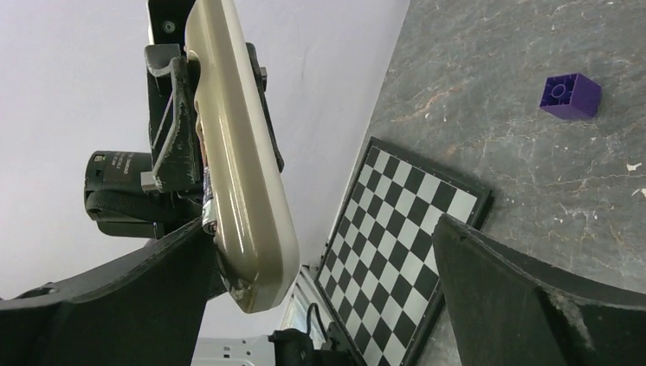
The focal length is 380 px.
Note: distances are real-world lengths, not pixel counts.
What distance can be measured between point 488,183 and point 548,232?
0.326ft

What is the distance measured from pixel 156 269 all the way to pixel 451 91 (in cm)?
54.5

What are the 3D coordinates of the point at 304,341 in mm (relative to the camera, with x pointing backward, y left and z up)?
(-551, 27, -232)

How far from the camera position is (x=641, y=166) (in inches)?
12.25

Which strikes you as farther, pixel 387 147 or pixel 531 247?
pixel 387 147

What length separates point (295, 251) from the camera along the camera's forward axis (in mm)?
111

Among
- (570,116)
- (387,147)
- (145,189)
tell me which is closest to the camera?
(145,189)

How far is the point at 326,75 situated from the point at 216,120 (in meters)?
0.70

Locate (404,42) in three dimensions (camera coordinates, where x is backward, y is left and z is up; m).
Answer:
(-0.722, -0.160, 0.272)

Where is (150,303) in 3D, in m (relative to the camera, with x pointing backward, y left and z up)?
(-0.094, 0.043, -0.030)

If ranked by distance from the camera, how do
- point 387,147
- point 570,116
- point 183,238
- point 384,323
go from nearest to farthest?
1. point 183,238
2. point 570,116
3. point 384,323
4. point 387,147

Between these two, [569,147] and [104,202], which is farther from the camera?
[569,147]

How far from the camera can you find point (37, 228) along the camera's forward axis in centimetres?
67.3

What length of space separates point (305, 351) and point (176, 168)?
43.1cm

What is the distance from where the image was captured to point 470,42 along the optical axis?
1.799 ft

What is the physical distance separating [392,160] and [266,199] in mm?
522

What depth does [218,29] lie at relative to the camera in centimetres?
14.7

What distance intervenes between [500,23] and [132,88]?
0.62 meters

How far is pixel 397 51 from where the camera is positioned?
742 millimetres

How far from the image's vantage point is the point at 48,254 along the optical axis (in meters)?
0.69

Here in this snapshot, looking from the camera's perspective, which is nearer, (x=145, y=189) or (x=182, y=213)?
(x=145, y=189)

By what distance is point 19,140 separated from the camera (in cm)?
63.6

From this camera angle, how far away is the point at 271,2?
2.395ft
